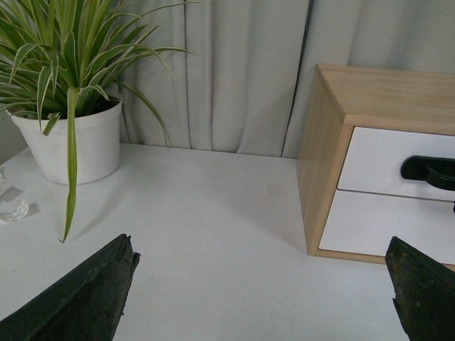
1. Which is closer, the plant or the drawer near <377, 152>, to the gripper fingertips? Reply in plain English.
That would be the drawer.
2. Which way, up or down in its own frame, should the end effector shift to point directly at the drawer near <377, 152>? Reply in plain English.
Move the gripper down.
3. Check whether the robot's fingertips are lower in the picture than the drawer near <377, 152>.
Yes.
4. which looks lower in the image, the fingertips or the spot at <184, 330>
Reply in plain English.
The spot at <184, 330> is lower in the image.
